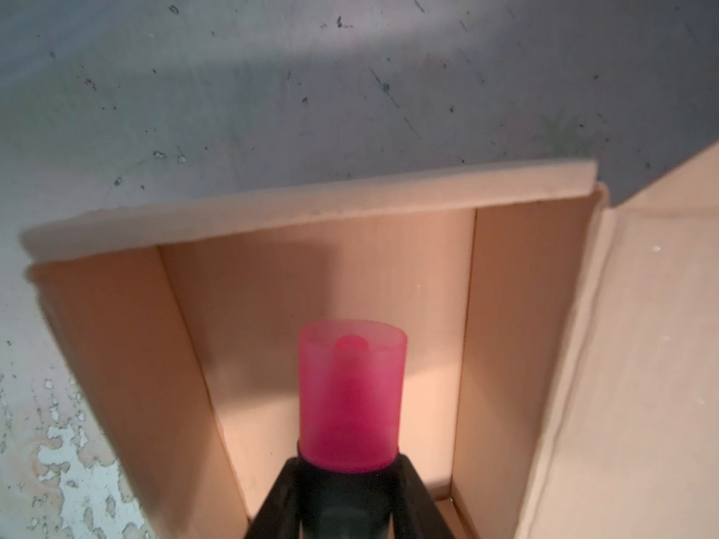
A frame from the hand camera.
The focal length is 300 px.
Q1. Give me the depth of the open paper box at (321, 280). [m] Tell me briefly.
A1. Roughly 0.128 metres from the viewpoint.

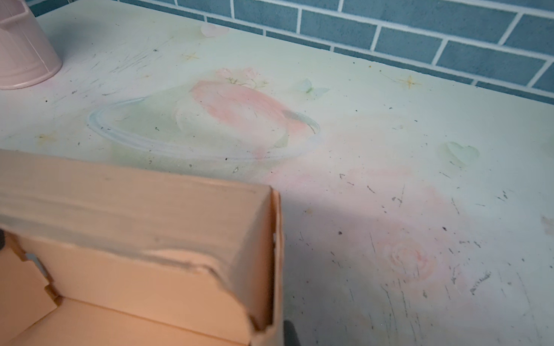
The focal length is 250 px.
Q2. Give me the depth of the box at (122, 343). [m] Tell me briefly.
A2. Roughly 0.160 metres from the viewpoint.

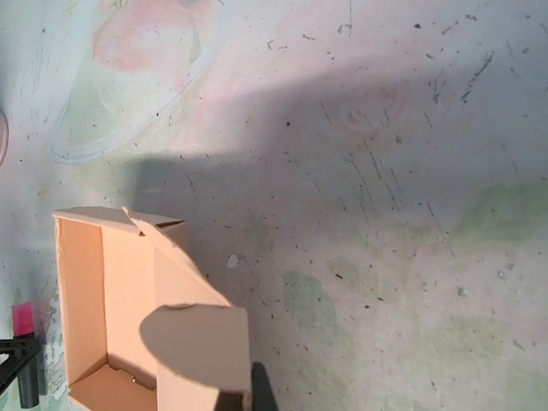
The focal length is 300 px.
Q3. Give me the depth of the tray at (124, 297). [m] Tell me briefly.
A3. Roughly 0.254 metres from the viewpoint.

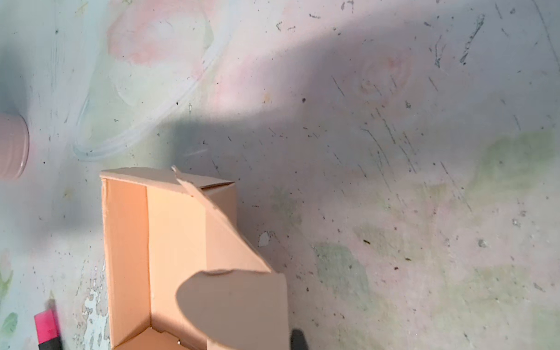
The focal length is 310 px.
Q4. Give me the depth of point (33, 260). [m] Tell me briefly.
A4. Roughly 0.428 metres from the viewpoint.

